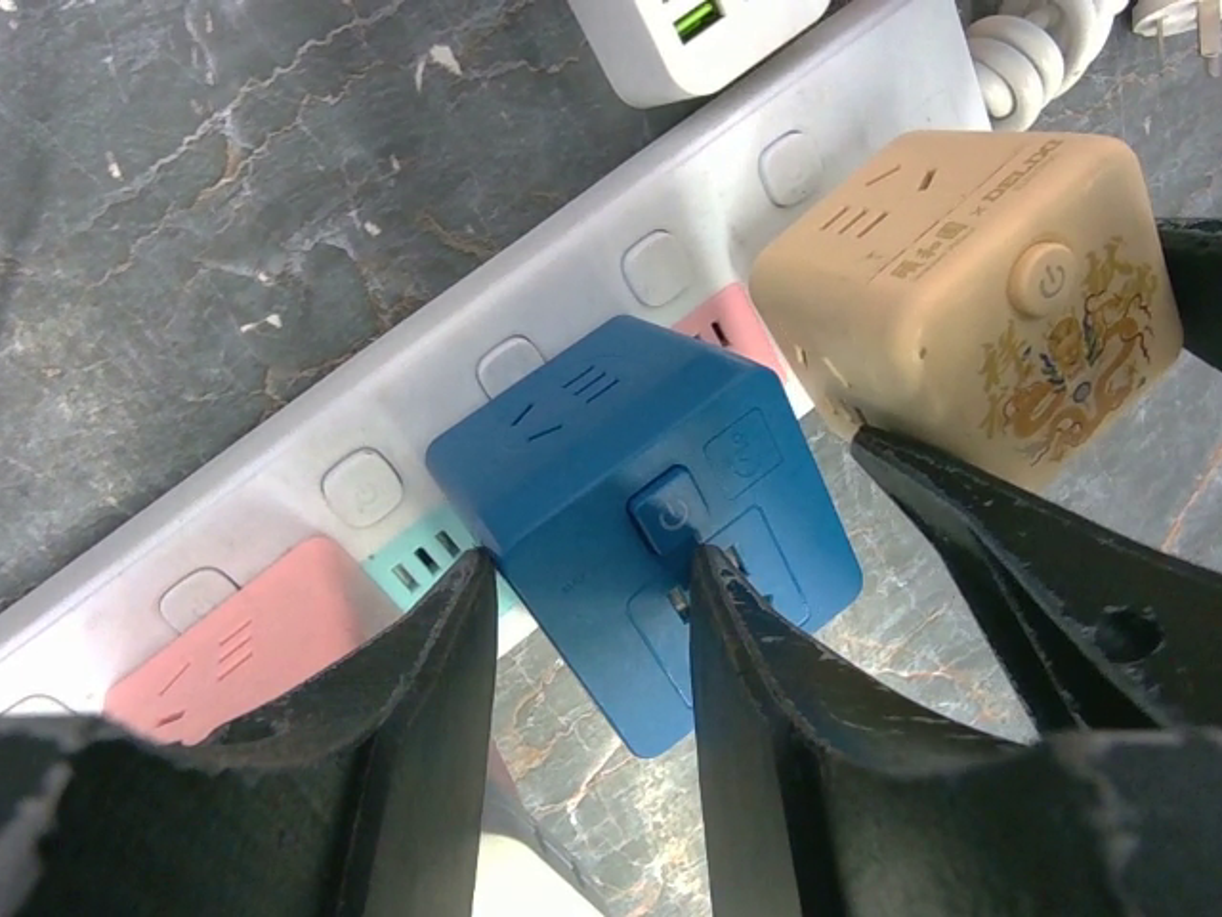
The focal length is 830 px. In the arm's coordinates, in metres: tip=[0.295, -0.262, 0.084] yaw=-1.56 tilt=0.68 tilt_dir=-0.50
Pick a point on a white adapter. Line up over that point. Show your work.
White adapter: pixel (674, 46)
Going straight down, the gripper lands at: (590, 564)
Offset right in the picture ≈ 0.040 m
Offset up in the picture ≈ 0.095 m
Picture right, in the arm's axes = (cos(yaw), sin(yaw)) = (cos(-1.56), sin(-1.56)) = (0.011, -1.000)
Picture up, in the arm's axes = (-sin(yaw), cos(yaw)) = (1.000, 0.011)
Move = offset right × picture right + offset up × picture up = 0.040 × (0.011, -1.000) + 0.095 × (1.000, 0.011) = (0.095, -0.039) m
Goal = tip + move = (0.295, -0.262) + (0.095, -0.039) = (0.390, -0.301) m
Length of the move = √(0.095² + (-0.039)²) = 0.103 m
Lined up before the move (within 0.02 m)? 0.103 ≥ 0.02, so no
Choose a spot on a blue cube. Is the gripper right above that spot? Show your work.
Blue cube: pixel (636, 457)
Going straight down, the gripper lands at: (590, 564)
Offset right in the picture ≈ 0.006 m
Offset up in the picture ≈ 0.021 m
Picture right, in the arm's axes = (cos(yaw), sin(yaw)) = (cos(-1.56), sin(-1.56)) = (0.011, -1.000)
Picture up, in the arm's axes = (-sin(yaw), cos(yaw)) = (1.000, 0.011)
Move = offset right × picture right + offset up × picture up = 0.006 × (0.011, -1.000) + 0.021 × (1.000, 0.011) = (0.021, -0.006) m
Goal = tip + move = (0.295, -0.262) + (0.021, -0.006) = (0.316, -0.268) m
Length of the move = √(0.021² + (-0.006)²) = 0.022 m
Lined up (within 0.02 m)? 0.022 ≥ 0.02, so no
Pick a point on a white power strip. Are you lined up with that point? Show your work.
White power strip: pixel (663, 230)
Going straight down, the gripper lands at: (590, 564)
Offset right in the picture ≈ 0.039 m
Offset up in the picture ≈ 0.057 m
Picture right, in the arm's axes = (cos(yaw), sin(yaw)) = (cos(-1.56), sin(-1.56)) = (0.011, -1.000)
Picture up, in the arm's axes = (-sin(yaw), cos(yaw)) = (1.000, 0.011)
Move = offset right × picture right + offset up × picture up = 0.039 × (0.011, -1.000) + 0.057 × (1.000, 0.011) = (0.057, -0.038) m
Goal = tip + move = (0.295, -0.262) + (0.057, -0.038) = (0.352, -0.300) m
Length of the move = √(0.057² + (-0.038)²) = 0.069 m
Lined up (within 0.02 m)? 0.069 ≥ 0.02, so no
